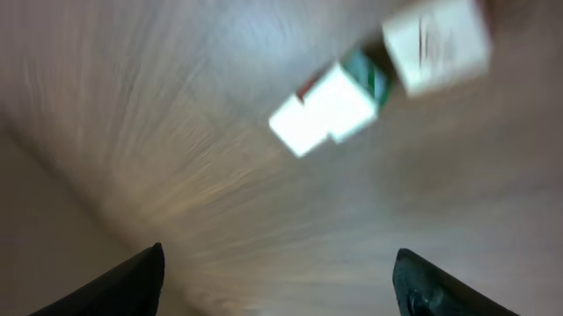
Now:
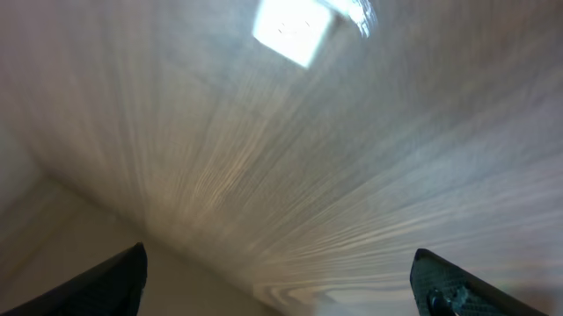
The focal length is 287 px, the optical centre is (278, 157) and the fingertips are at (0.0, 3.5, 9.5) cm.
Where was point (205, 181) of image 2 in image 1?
[177, 192]
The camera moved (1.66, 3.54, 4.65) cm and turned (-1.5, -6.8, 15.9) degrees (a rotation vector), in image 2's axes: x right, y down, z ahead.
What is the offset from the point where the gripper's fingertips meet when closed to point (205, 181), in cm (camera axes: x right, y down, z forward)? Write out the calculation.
Match in image 1: (177, 192)
Lens distortion: small
Corrected for the turn = (177, 192) rotated by (1.5, 6.8, -15.9) degrees = (226, 204)
Shift in y = 204 - 181 = 23 px
Pixels from centre = 204 - 157 = 47 px
Depth = (focal length * move down - pixels from centre * move ahead) / shift = (287 * 3.54 - 47 * 4.65) / 23 = (1015.98 - 218.55) / 23 = 797.43 / 23 = 34.7 cm
Right of the camera = (x - centre x) * depth / focal length = (205 - 278) * 34.7 / 287 = -8.8 cm
Down from the camera = (y - centre y) * depth / focal length = (181 - 157) * 34.7 / 287 = 2.9 cm
Offset = (right, down, depth) - fingertips = (-8.8, 2.9, 34.7) - (0.0, 3.5, 9.5) = (-8.8, -0.6, 25.2) cm
If I closed now, would that point be between the fingertips? no
